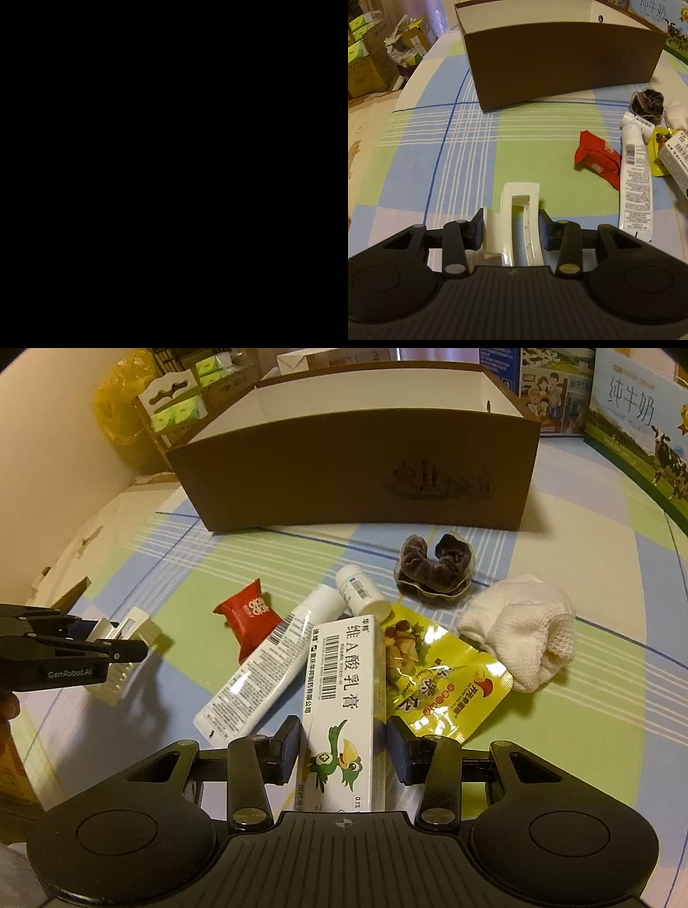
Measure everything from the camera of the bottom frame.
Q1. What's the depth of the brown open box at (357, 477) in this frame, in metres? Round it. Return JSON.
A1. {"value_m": 0.25}

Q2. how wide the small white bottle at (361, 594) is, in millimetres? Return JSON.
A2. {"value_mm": 25}

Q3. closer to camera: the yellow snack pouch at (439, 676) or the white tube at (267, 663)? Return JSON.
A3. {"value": "yellow snack pouch"}

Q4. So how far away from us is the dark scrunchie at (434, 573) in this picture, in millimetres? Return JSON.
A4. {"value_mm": 219}

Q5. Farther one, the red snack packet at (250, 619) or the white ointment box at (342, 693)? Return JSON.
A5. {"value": "red snack packet"}

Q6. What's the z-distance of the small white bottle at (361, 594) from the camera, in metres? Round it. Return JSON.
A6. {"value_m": 0.22}

